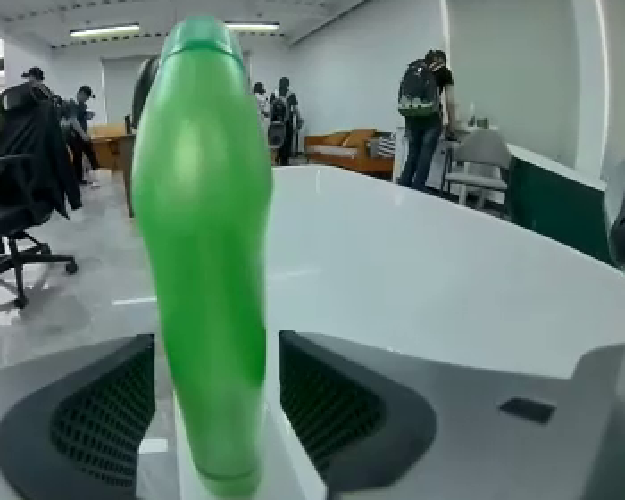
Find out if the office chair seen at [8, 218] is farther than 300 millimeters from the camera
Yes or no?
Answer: yes
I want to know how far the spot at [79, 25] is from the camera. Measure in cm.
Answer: 224.3 centimeters
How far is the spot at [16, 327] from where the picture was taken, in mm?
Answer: 703 millimeters
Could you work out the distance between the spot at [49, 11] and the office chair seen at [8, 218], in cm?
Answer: 416.0 centimeters
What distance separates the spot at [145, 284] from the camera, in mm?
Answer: 1180 millimeters
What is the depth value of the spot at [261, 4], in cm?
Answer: 325.2 centimeters
